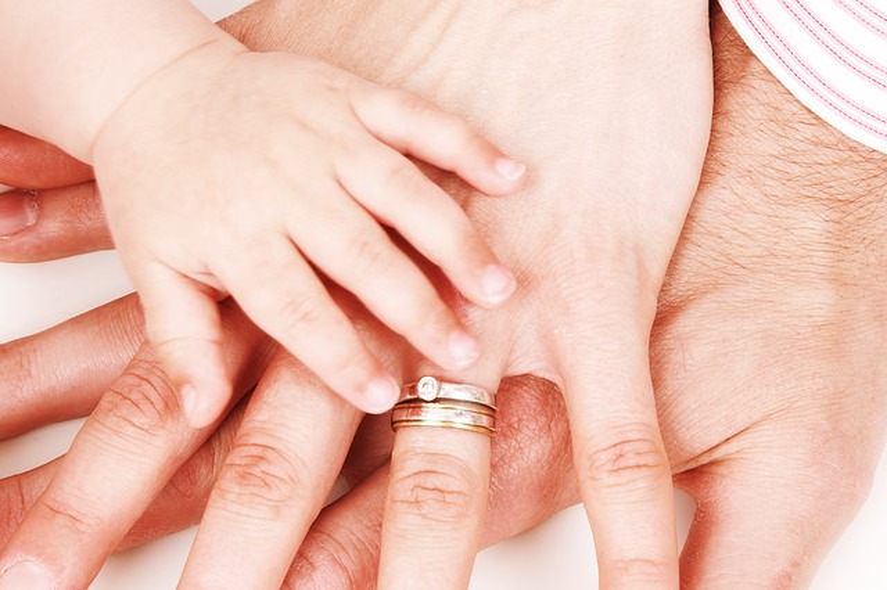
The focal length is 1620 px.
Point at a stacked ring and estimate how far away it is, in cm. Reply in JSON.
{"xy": [445, 406], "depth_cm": 31.6}
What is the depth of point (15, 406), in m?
0.360
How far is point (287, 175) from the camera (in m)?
0.314
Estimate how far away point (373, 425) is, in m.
0.348
